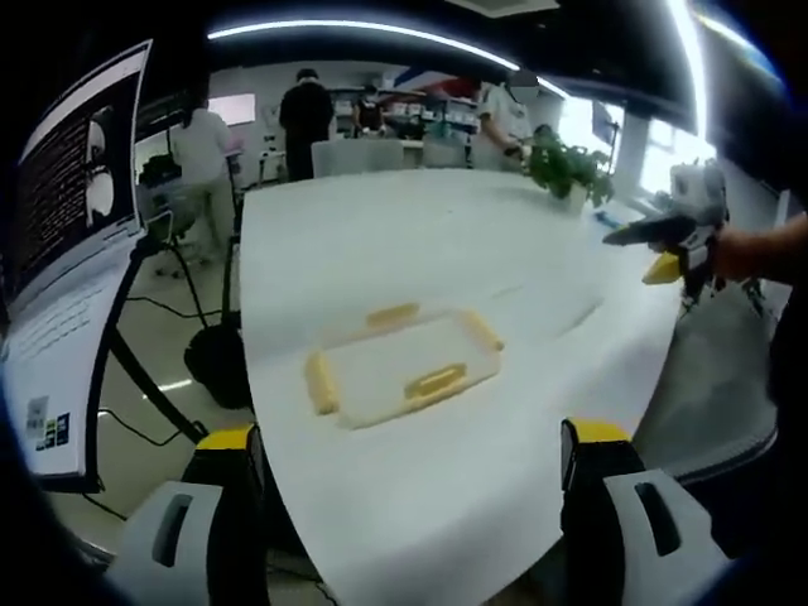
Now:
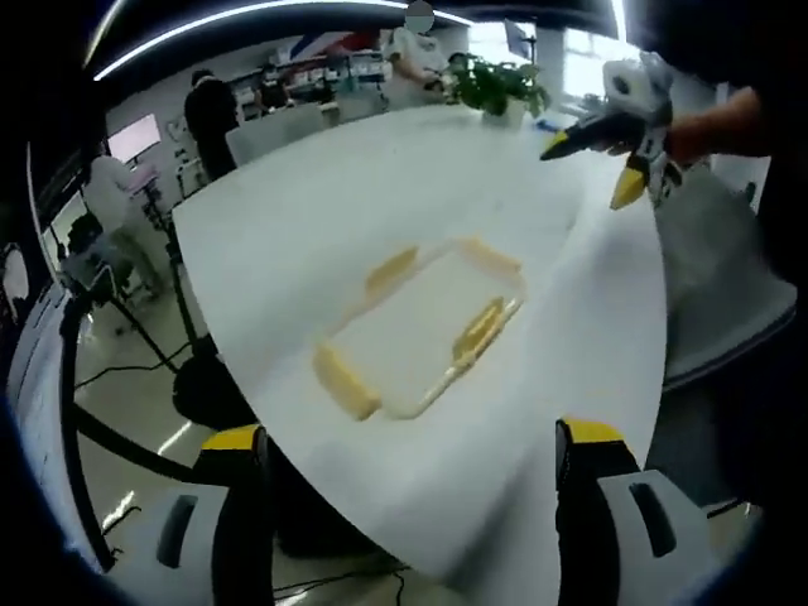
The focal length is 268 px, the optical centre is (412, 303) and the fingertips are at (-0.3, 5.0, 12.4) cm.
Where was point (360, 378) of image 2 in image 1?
[332, 386]
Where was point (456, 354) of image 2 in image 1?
[407, 394]
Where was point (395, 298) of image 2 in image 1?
[387, 338]
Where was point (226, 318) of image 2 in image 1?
[257, 308]
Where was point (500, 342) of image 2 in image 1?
[455, 400]
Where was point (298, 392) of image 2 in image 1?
[287, 378]
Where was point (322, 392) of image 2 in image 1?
[303, 384]
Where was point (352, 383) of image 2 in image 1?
[326, 387]
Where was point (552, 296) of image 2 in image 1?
[525, 376]
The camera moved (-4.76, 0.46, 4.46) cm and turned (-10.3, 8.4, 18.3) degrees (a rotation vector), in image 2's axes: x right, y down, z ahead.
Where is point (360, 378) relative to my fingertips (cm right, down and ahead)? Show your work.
Same point in image 1: (332, 386)
Lens distortion: small
With the camera's turn undone = (332, 386) rotated by (10.3, -8.4, -18.3) degrees = (316, 366)
Parallax in x = 316 - 360 = -44 px
Pixels from centre = 316 - 412 = -96 px
Depth = (focal length * move right - pixels from centre * move ahead) / parallax = (268 * (-4.76) - (-96) * 4.46) / (-44) = (-1275.68 - (-428.16)) / (-44) = -847.52 / (-44) = 19.3 cm
Right of the camera ~ -4.0 cm
Down from the camera ~ 5.7 cm
From the fingertips = (right, down, depth) - fingertips = (-4.0, 5.7, 19.3) - (-0.3, 5.0, 12.4) = (-3.7, 0.7, 6.9) cm
Is that point where the fingertips would close? no
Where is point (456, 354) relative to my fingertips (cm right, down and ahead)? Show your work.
Same point in image 1: (407, 394)
Lens distortion: small
With the camera's turn undone = (407, 394) rotated by (10.3, -8.4, -18.3) degrees = (389, 347)
Parallax in x = 389 - 456 = -67 px
Pixels from centre = 389 - 412 = -23 px
Depth = (focal length * move right - pixels from centre * move ahead) / parallax = (268 * (-4.76) - (-23) * 4.46) / (-67) = (-1275.68 - (-102.58)) / (-67) = -1173.1 / (-67) = 17.5 cm
Right of the camera = (x - centre x) * depth / focal length = (456 - 412) * 17.5 / 268 = 2.9 cm
Down from the camera = (y - centre y) * depth / focal length = (354 - 303) * 17.5 / 268 = 3.3 cm
From the fingertips = (right, down, depth) - fingertips = (2.9, 3.3, 17.5) - (-0.3, 5.0, 12.4) = (3.2, -1.7, 5.1) cm
Is that point where the fingertips would close? no
